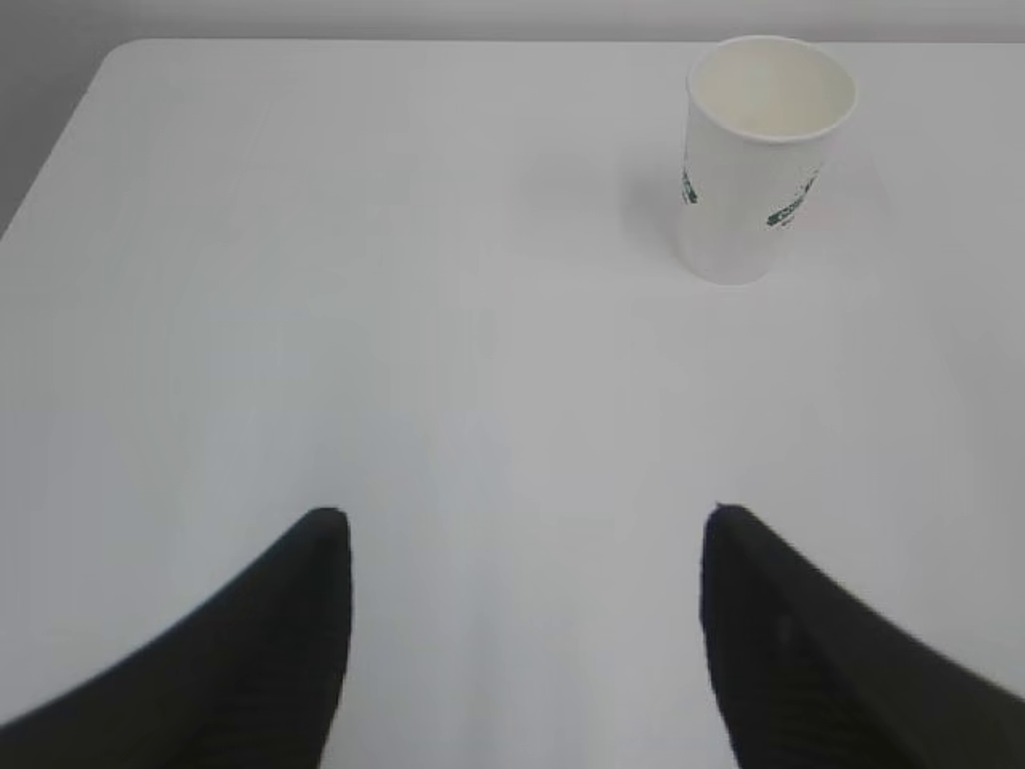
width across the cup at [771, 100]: 0.072 metres
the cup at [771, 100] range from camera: 0.439 metres
